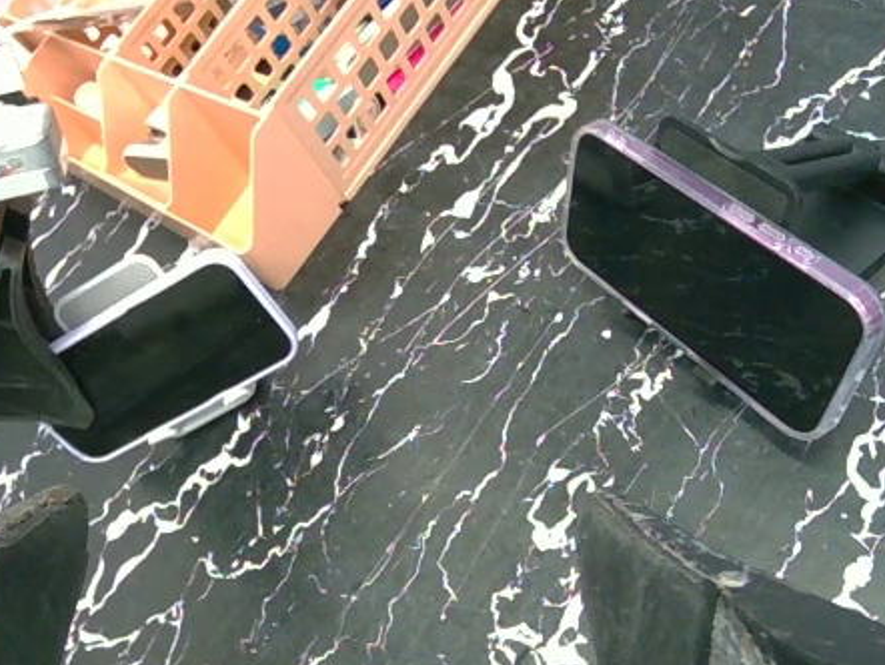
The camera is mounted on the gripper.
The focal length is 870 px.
Input: In the unaltered camera image, is the purple phone to the left or right of the gripper?
a: right b: left
Output: a
Input: If someone slid the purple phone farther out on the gripper's same side, would it move right or left as seen by the camera?
a: right b: left
Output: a
